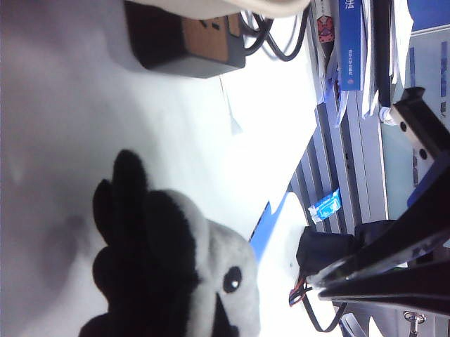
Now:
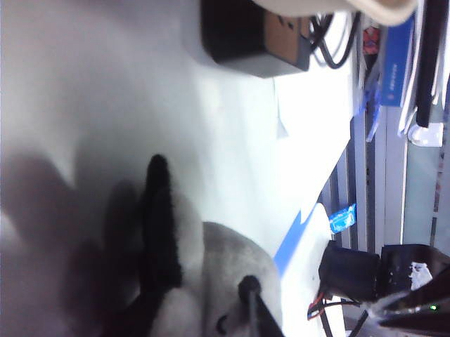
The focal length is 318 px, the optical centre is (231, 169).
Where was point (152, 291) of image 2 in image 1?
on the gripper
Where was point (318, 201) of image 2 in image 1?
[289, 190]
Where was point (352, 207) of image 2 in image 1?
[336, 192]
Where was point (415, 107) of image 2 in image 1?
[376, 88]
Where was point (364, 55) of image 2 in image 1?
[321, 44]
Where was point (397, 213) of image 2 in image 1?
[380, 192]
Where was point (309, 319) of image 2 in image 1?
[291, 305]
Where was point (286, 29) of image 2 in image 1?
[211, 31]
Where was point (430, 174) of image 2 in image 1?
[406, 151]
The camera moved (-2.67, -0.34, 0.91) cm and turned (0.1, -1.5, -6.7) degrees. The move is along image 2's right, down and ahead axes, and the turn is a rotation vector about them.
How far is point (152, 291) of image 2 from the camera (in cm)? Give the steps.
In image 1: it moves with the camera, so can't triangulate
Depth ≈ 9.3 cm
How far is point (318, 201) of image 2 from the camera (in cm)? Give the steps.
In image 1: (289, 190)
Lens distortion: small
Corrected for the turn = (289, 190) rotated by (-0.1, 1.5, 6.7) degrees = (295, 198)
Shift in x = 295 − 318 = -23 px
Pixels from centre = 295 − 231 = 64 px
Depth = (focal length × move right − pixels from centre × move ahead) / shift = (318 × (-2.67) − 64 × 0.91) / (-23) = (-849.06 − 58.24) / (-23) = -907.3 / (-23) = 39.4 cm
